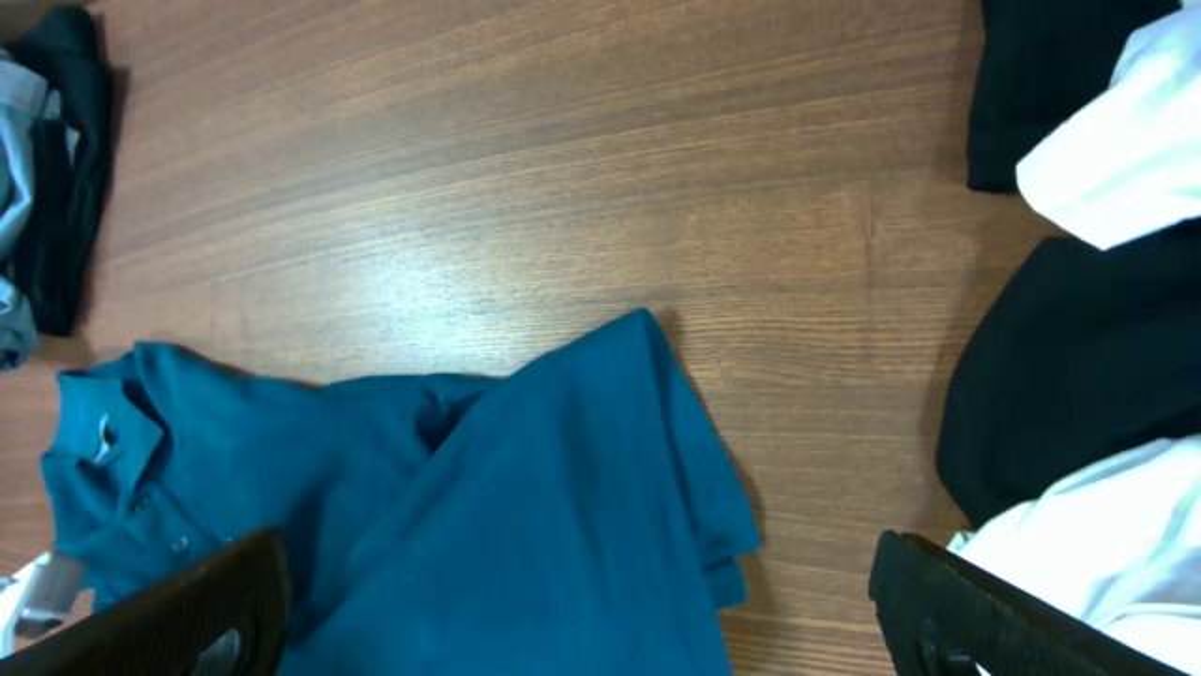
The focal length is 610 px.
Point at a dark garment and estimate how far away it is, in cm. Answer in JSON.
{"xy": [57, 49], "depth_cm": 52.5}
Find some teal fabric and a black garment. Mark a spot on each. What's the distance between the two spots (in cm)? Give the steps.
Teal fabric: at (511, 517), depth ≈ 33.4 cm
Black garment: at (1078, 372), depth ≈ 23.9 cm
Gap across the image ≈ 25.2 cm
Depth gap = 33.4 - 23.9 = 9.5 cm
Distance = √(gap across the image² + depth gap²) = √(25.2² + 9.5²) = 26.9 cm
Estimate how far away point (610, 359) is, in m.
0.330
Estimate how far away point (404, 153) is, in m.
0.416
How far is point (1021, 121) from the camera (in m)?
0.259
